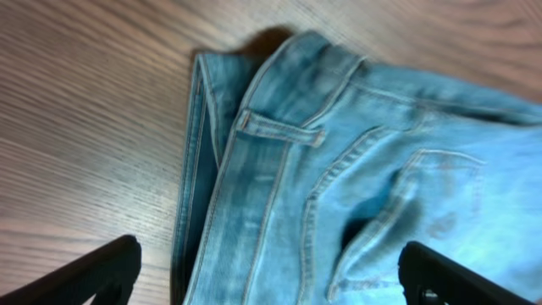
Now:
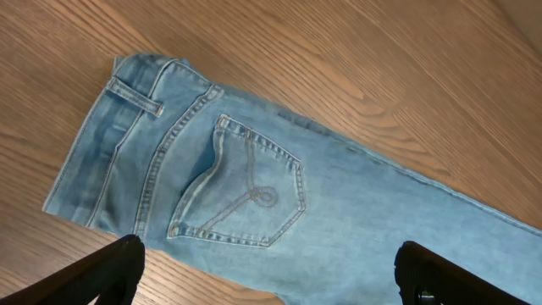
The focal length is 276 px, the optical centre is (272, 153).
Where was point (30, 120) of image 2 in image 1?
out of view
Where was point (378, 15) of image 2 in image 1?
out of view
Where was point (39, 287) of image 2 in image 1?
on the gripper
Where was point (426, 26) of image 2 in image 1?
out of view
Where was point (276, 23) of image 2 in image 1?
out of view
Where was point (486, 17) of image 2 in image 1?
out of view
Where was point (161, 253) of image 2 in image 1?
hidden
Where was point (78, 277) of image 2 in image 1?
on the gripper
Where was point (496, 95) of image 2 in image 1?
out of view
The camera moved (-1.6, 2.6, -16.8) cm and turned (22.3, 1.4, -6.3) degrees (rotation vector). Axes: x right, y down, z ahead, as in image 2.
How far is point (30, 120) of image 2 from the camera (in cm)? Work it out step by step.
Match in image 1: out of view, so can't triangulate
Depth by eye ≈ 28.5 cm
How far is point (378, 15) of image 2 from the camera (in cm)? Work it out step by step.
Match in image 1: out of view, so can't triangulate
Depth by eye ≈ 37.6 cm
